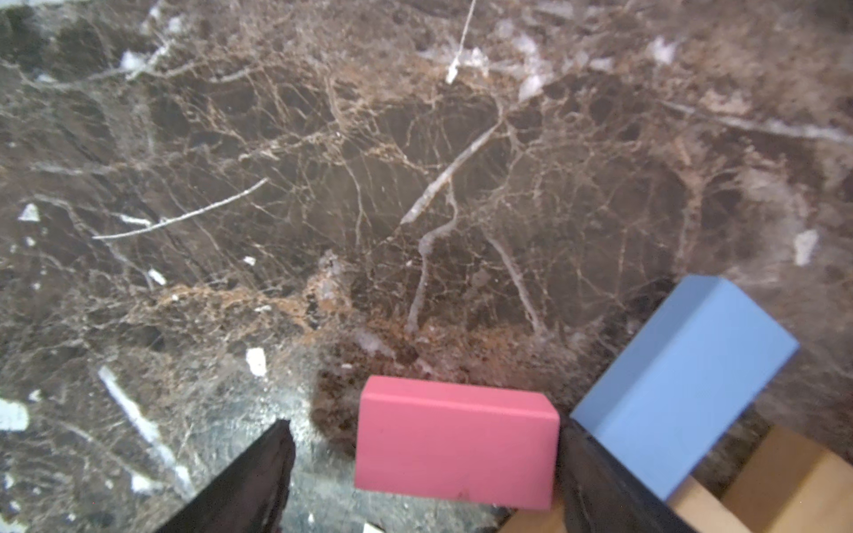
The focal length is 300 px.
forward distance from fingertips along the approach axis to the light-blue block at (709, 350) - 8 mm
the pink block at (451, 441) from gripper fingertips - 10 mm
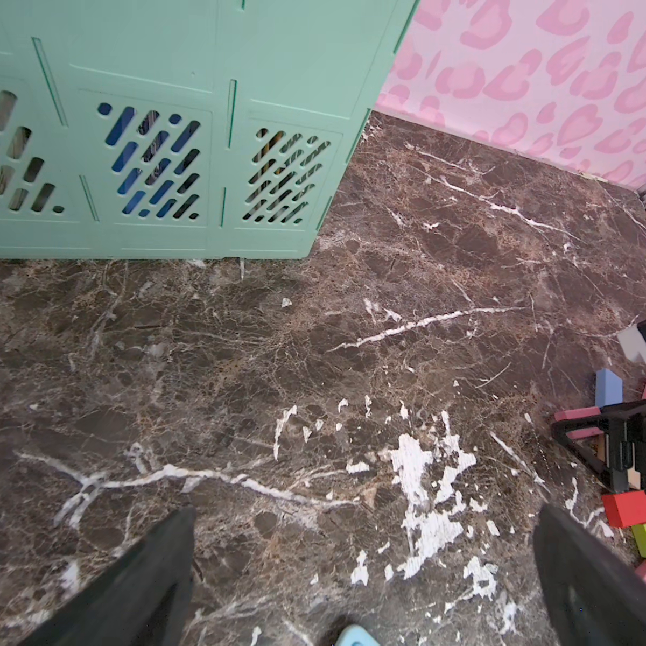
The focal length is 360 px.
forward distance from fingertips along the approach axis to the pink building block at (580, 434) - 227 mm
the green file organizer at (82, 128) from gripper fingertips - 233 mm
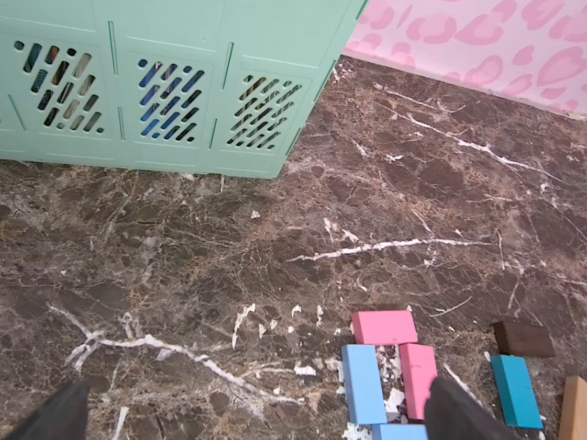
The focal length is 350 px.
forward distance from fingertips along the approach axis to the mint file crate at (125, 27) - 195 mm
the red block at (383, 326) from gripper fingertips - 283 mm
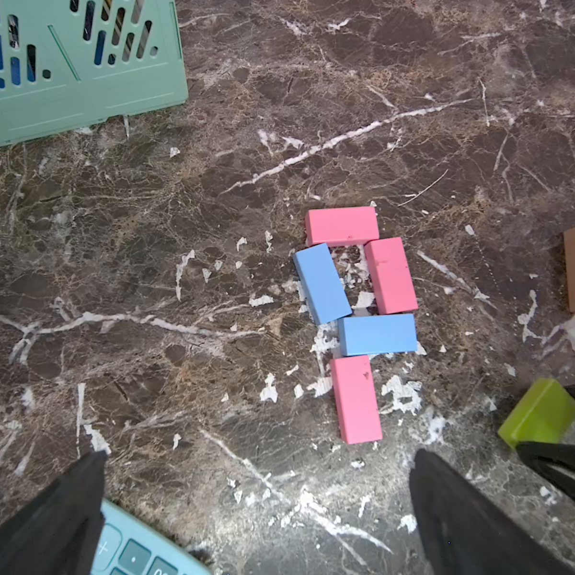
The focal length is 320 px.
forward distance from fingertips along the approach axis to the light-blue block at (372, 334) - 153 mm
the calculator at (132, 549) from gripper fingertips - 192 mm
